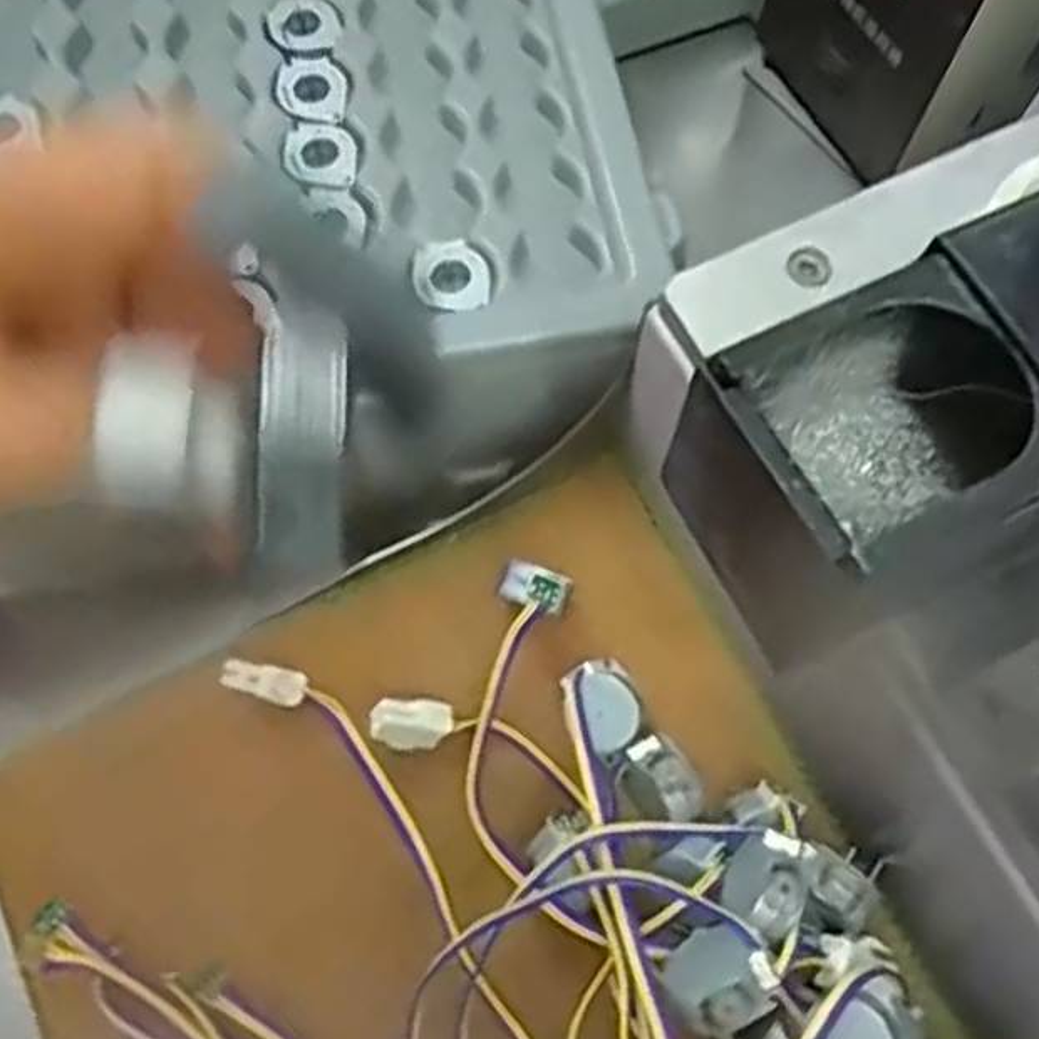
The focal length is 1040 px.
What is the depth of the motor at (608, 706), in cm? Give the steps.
Opposite edges: (586, 660), (622, 755)
Physical span ≈ 3.2 cm
Apparent span = √((622 - 586)² + (755 - 660)²) = 102 px
Depth = focal length × physical span / apparent span = 1040 × 3.2 / 102 = 32.6 cm
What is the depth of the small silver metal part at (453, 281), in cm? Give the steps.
Opposite edges: (411, 276), (494, 276)
Physical span ≈ 2.7 cm
Apparent span = 494 - 411 = 83 px
Depth = focal length × physical span / apparent span = 1040 × 2.7 / 83 = 33.8 cm
